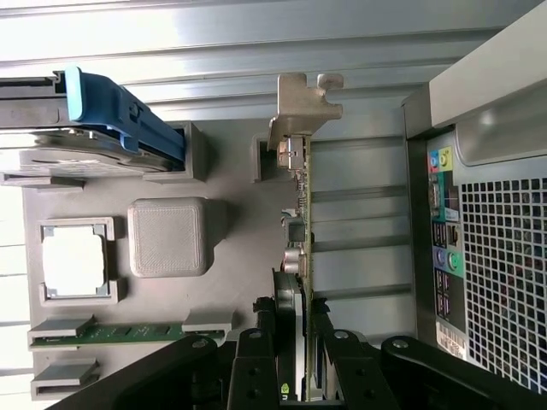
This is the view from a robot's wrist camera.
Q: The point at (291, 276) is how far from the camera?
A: 6.3 in
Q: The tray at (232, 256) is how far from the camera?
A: 10.3 in
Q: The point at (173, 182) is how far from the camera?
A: 9.6 in
